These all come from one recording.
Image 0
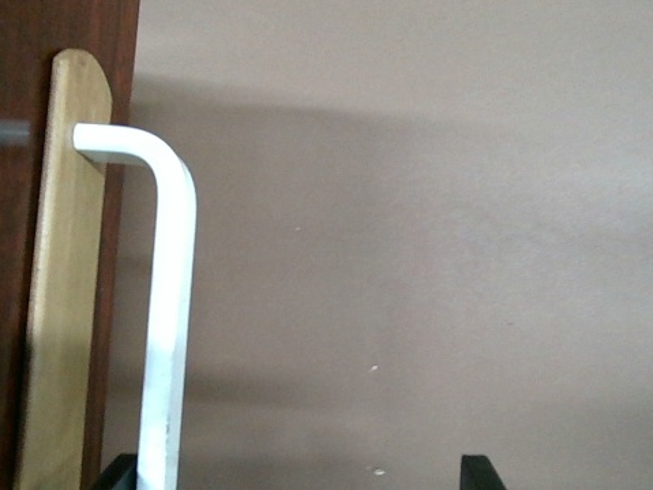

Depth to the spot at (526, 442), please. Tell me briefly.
27 cm from the camera.
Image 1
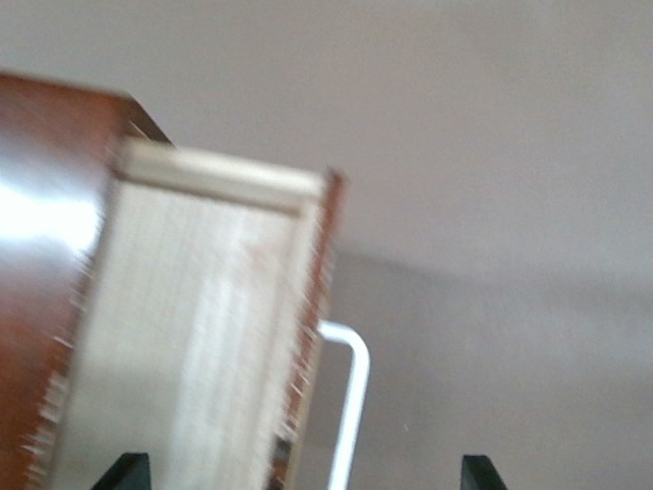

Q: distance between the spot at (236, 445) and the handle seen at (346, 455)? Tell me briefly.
Estimated: 16 cm.
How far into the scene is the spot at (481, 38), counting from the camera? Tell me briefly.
It's roughly 49 cm from the lens.
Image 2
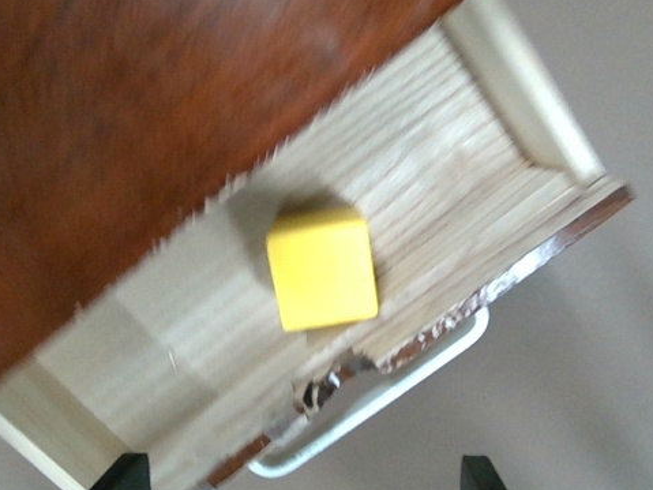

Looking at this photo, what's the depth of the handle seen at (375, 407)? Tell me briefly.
Close to 30 cm.
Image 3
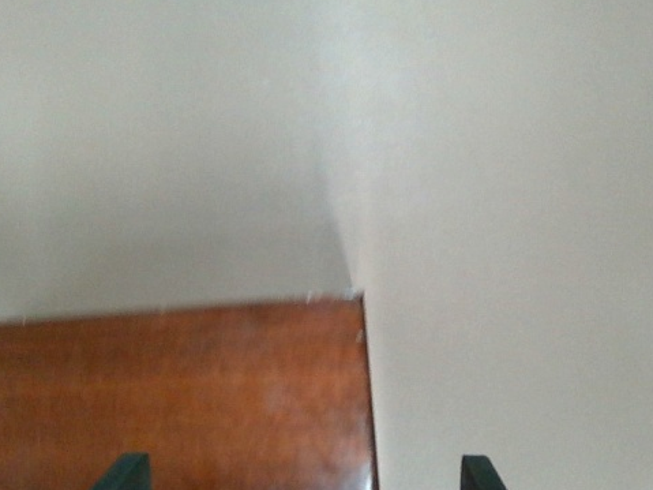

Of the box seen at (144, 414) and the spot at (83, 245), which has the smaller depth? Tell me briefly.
Going with the box seen at (144, 414).
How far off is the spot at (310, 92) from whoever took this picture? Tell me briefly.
53 cm or so.
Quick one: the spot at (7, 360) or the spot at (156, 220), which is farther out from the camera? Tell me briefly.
That's the spot at (156, 220).
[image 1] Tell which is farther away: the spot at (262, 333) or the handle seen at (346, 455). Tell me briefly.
Farther: the handle seen at (346, 455)
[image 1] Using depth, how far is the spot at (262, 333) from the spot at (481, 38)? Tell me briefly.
Around 35 cm.
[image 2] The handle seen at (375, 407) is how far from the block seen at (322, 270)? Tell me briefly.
Estimated: 10 cm.
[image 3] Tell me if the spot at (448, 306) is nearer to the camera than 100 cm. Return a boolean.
true
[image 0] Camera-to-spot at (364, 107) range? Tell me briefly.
Around 30 cm.
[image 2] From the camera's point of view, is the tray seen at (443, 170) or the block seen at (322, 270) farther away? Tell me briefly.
The more distant is the tray.
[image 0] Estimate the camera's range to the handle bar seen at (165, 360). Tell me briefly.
It's roughly 14 cm from the lens.
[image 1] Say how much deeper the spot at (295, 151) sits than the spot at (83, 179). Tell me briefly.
by 22 cm
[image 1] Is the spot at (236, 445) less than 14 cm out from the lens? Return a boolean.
false
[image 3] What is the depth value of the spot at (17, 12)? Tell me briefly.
54 cm, roughly.
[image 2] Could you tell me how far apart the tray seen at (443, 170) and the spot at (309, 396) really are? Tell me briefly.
It's about 14 cm.
